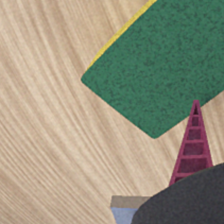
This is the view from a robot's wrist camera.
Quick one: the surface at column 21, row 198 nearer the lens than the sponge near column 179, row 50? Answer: nope
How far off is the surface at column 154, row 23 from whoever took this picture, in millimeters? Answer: Roughly 117 mm from the viewpoint.
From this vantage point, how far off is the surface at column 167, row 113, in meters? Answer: It's 0.149 m away.
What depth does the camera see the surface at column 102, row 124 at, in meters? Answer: 0.221 m.
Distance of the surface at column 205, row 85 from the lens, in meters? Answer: 0.132 m.
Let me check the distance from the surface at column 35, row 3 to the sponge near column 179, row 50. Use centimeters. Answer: I get 11.4 cm.
